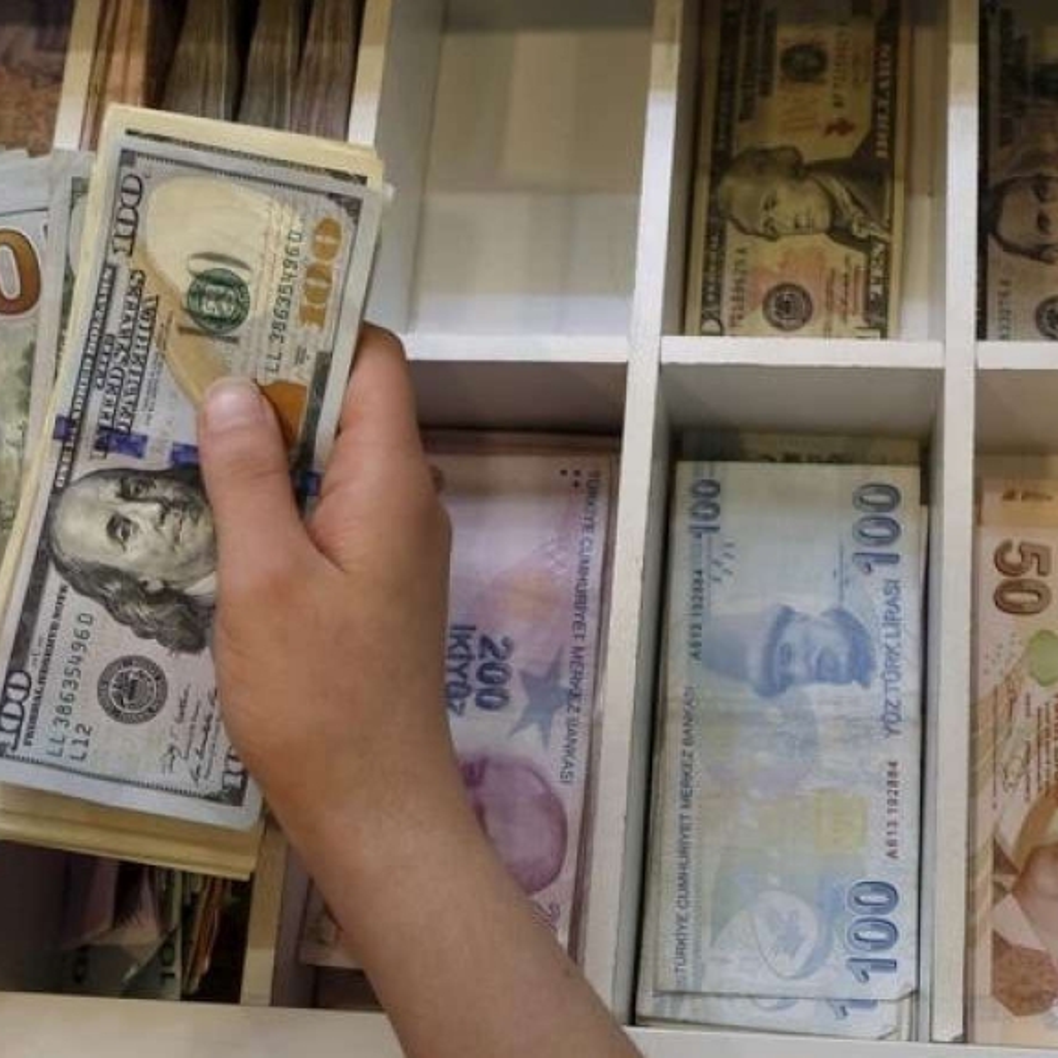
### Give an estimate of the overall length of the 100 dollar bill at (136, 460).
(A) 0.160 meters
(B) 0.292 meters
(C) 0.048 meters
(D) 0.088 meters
(A)

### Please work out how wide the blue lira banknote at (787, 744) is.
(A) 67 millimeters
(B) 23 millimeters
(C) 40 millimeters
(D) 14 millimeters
(A)

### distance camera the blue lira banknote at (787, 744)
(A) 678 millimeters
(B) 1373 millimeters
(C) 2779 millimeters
(A)

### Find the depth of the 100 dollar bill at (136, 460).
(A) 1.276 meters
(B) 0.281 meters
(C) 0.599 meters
(C)

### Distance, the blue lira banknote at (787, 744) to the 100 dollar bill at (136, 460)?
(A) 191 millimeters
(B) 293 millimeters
(A)

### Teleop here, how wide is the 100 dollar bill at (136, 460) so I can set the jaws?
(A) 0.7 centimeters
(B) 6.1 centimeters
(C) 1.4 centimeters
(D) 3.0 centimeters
(B)

